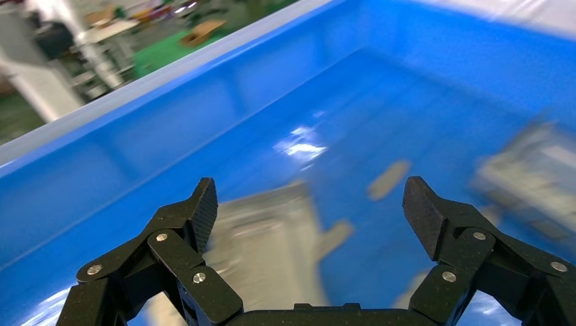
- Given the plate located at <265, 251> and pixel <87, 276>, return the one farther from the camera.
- the plate located at <265, 251>
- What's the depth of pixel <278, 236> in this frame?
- 0.234 m
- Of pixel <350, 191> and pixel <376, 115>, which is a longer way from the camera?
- pixel <376, 115>
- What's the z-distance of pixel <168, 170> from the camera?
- 0.296 m
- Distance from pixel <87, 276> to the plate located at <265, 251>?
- 0.146 m
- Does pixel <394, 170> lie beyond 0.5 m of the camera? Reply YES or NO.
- NO
